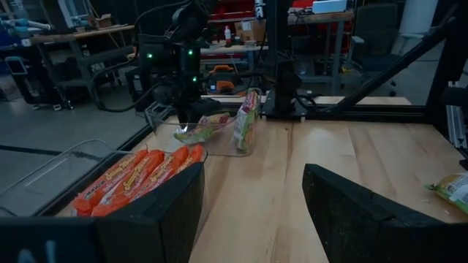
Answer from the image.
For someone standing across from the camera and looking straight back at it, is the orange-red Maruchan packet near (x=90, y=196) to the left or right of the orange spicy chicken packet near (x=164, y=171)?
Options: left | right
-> right
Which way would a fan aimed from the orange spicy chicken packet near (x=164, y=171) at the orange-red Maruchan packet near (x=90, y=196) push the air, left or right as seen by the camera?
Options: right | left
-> left
